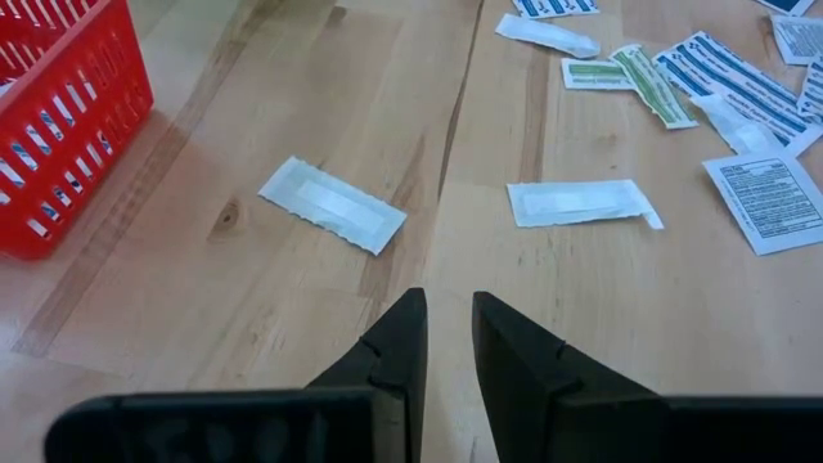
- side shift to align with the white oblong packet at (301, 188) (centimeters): left 5.9
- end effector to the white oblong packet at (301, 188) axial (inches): 3.1
